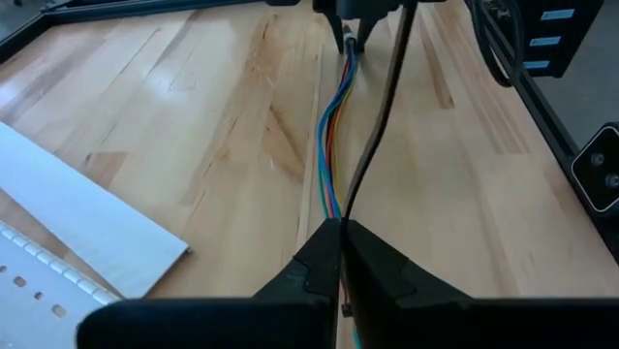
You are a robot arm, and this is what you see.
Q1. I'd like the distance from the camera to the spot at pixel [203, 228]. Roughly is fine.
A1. Depth: 25 centimetres.

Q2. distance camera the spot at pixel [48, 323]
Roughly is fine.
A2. Estimated at 21 centimetres.

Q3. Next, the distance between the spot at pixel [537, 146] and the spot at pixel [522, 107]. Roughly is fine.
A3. Just about 5 centimetres.

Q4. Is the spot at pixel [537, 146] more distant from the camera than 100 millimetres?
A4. Yes

